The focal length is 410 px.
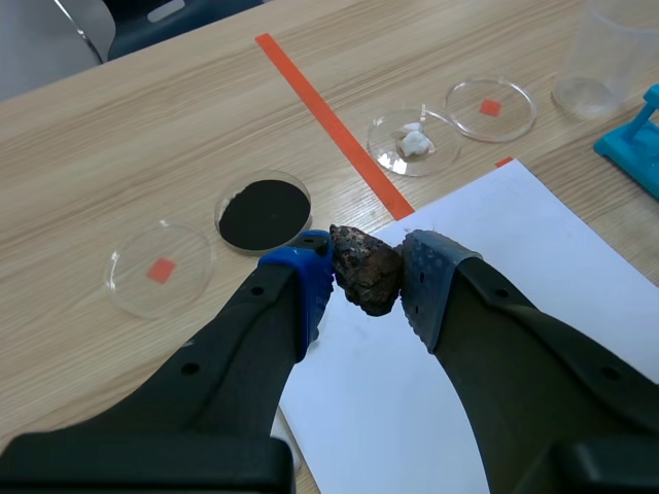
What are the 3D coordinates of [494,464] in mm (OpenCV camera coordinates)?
(39, 51, 98)

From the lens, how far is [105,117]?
0.450 metres

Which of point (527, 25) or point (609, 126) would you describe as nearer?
point (609, 126)

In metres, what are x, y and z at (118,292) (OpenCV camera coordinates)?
(-0.181, 0.033, 0.340)

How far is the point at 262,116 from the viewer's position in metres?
0.437

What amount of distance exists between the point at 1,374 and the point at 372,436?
0.288 m

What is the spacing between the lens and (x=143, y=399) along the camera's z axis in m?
0.070

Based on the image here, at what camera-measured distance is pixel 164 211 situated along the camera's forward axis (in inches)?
14.97

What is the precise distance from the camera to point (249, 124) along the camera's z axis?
1.419 feet

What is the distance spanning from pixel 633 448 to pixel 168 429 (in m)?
0.066

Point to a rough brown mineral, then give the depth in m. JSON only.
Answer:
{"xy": [362, 266], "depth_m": 0.148}

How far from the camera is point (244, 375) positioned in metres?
0.085

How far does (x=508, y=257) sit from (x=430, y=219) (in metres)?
0.072

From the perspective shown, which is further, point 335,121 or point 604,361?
point 335,121

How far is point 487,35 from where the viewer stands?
48.6cm

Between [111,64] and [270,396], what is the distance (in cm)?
54.6

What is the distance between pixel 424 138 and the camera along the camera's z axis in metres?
0.393

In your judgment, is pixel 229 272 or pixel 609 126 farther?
pixel 609 126
